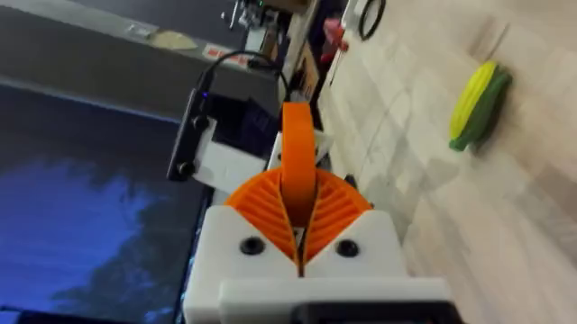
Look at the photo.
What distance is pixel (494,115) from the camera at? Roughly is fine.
Around 33 cm
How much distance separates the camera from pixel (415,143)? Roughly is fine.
Around 45 cm
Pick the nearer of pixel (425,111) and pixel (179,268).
Pixel (425,111)
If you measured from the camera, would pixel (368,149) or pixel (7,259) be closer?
Pixel (368,149)
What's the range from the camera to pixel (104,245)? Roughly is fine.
Around 224 cm
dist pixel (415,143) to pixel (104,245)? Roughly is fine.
Around 239 cm
